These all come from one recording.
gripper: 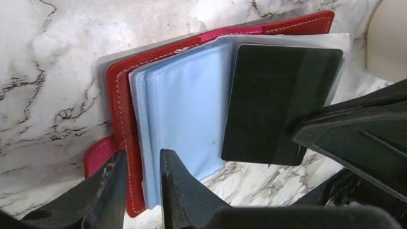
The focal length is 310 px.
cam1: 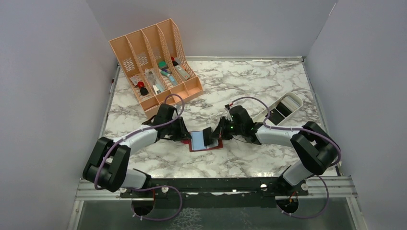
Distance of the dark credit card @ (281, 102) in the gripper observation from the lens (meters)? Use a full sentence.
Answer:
The distance between the camera and the dark credit card @ (281, 102) in the gripper observation comes out to 0.182 m.
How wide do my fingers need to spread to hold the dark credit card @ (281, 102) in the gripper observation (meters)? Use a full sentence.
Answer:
Width-wise, the dark credit card @ (281, 102) in the gripper observation comes in at 0.053 m.
